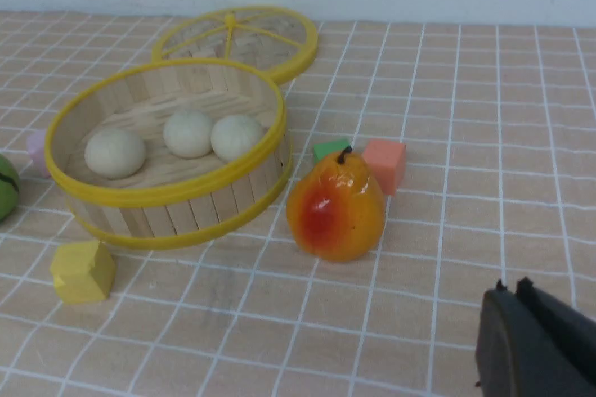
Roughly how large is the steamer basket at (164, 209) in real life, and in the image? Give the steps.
True span ~ 20.1 cm
Opposite edges: (55, 180), (285, 129)
Apparent span = sqrt((285 - 55)**2 + (180 - 129)**2) = 236 px
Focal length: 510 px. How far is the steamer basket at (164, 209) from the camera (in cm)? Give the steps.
Depth = focal length * true span / apparent span = 510 * 20.1 / 236 = 43.4 cm
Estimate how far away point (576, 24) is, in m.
0.679
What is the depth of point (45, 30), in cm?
80.9
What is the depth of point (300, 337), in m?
0.370
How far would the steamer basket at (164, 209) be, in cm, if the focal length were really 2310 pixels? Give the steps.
Depth = focal length * true span / apparent span = 2310 * 20.1 / 236 = 196.7 cm
